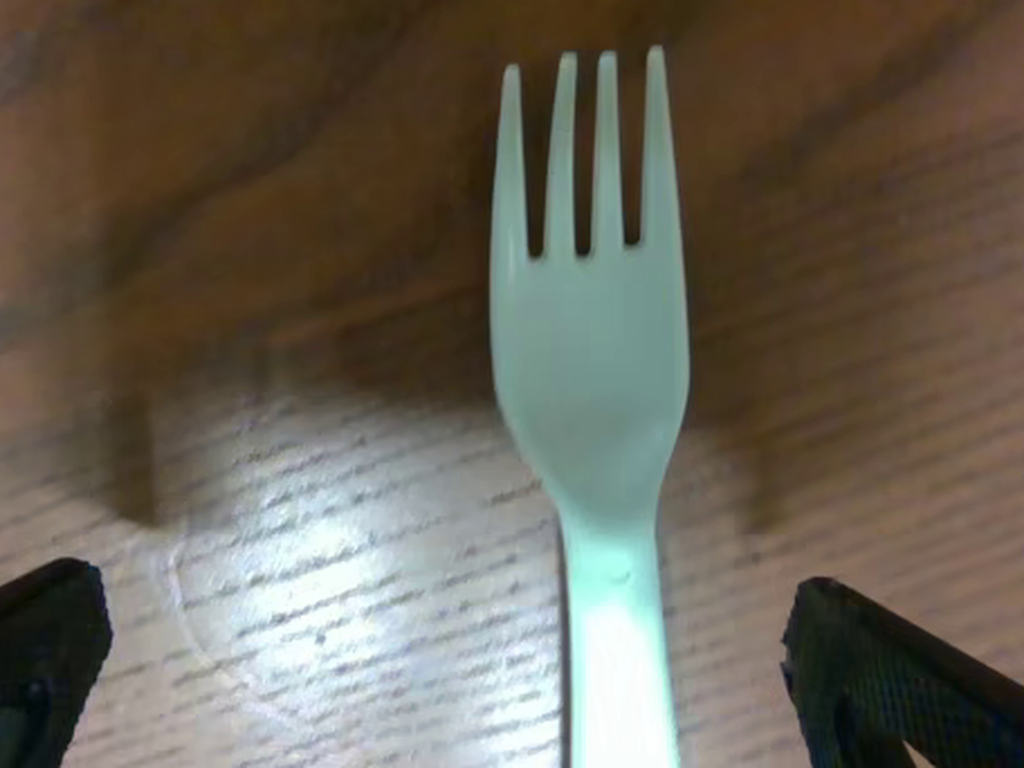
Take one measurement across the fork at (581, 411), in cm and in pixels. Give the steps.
Real size: about 2.5 cm
Endpoints: (504, 415), (683, 406)
Apparent size = sqrt((683 - 504)^2 + (415 - 406)^2) = 179 px
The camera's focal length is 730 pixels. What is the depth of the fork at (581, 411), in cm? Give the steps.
Distance = focal length * real size / apparent size = 730 * 2.5 / 179 = 10.2 cm
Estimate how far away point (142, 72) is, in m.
0.093
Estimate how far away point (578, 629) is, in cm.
11.0
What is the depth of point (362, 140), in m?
0.095
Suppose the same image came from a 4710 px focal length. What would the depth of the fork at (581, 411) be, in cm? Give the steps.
Distance = focal length * real size / apparent size = 4710 * 2.5 / 179 = 65.8 cm
